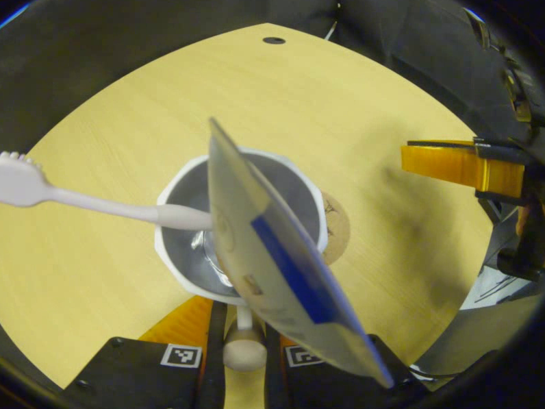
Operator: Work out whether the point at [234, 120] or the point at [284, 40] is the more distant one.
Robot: point at [284, 40]
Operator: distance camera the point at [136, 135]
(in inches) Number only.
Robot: 10.7
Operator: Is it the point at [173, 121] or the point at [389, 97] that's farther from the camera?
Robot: point at [389, 97]
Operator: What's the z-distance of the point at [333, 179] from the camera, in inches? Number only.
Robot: 10.0
